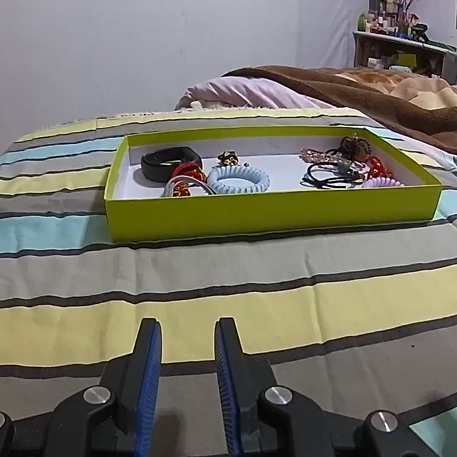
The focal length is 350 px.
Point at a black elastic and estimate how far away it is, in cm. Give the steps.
Position in the image: (159, 165)
Edges: (143, 173), (198, 154)
Size in the image = √((198 - 143)² + (173 - 154)²) = 58 px
True size ≈ 5.6 cm
Distance = focal length · true size / size in the image = 350 · 5.6 / 58 = 33.8 cm
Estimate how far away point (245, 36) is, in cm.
154.5
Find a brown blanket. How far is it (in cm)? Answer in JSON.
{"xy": [439, 108], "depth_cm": 62.3}
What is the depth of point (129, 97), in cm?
137.8
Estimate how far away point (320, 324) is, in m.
0.178
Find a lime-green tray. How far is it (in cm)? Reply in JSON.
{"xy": [133, 218], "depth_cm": 23.7}
